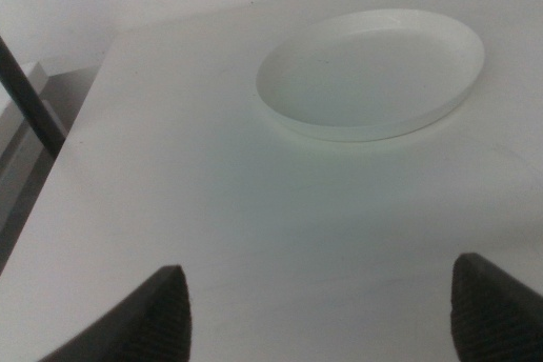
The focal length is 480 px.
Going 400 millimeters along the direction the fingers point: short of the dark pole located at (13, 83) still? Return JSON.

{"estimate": false}

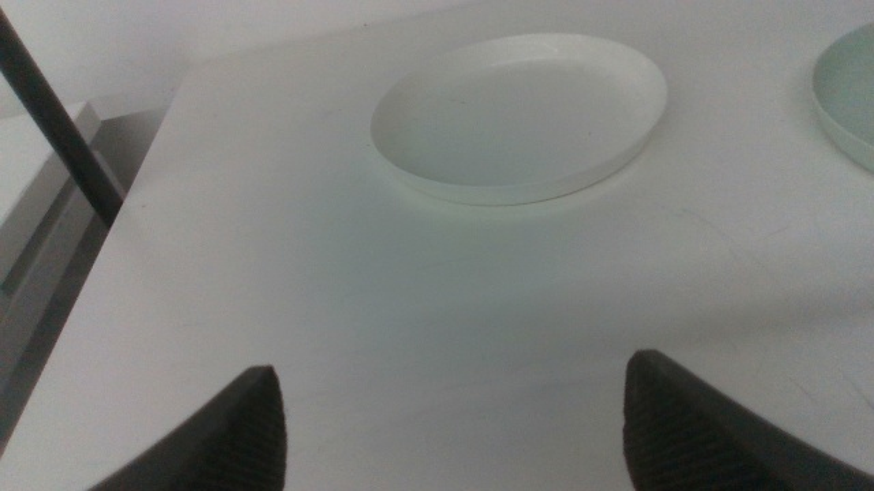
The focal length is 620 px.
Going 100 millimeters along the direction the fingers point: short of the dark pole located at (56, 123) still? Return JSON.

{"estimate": true}

